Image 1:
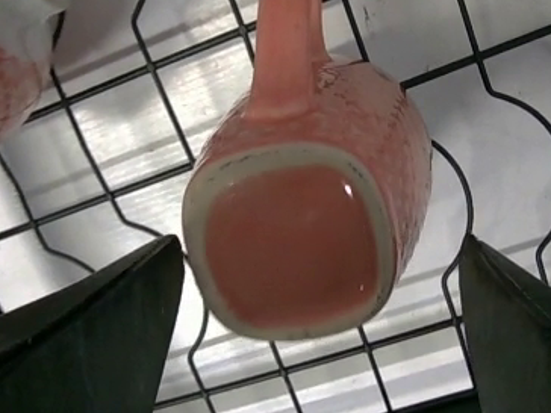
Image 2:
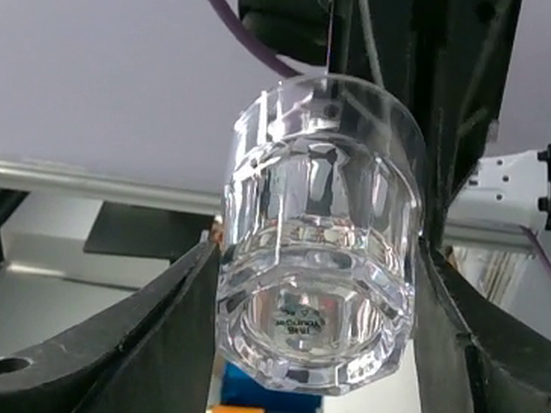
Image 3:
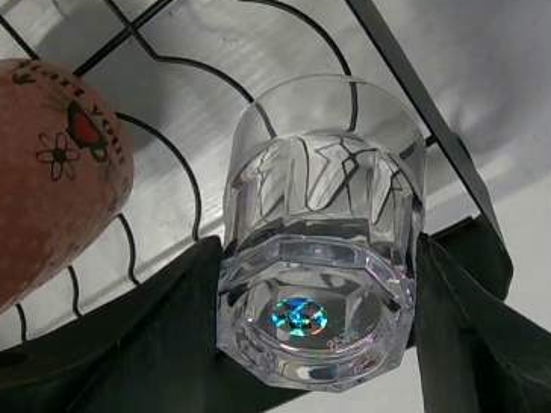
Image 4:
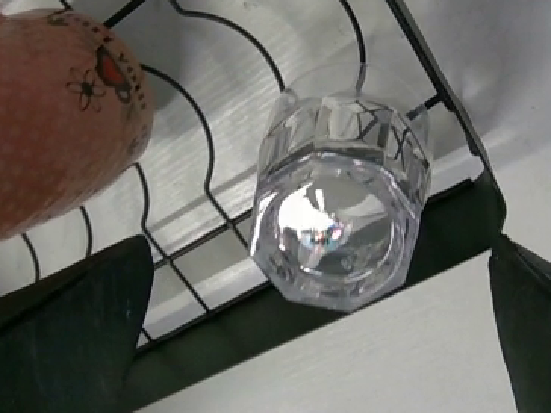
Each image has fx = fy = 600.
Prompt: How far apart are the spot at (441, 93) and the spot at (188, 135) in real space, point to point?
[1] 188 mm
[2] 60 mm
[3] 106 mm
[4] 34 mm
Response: 3

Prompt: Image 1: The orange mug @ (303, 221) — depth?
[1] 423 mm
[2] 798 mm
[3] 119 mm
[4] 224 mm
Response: 3

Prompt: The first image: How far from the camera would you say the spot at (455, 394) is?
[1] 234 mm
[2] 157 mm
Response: 1

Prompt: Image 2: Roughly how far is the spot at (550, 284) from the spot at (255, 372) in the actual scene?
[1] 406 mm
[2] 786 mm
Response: 2

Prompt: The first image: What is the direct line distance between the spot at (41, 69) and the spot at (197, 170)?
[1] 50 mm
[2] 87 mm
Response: 2

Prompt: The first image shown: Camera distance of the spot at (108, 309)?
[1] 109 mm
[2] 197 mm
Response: 1

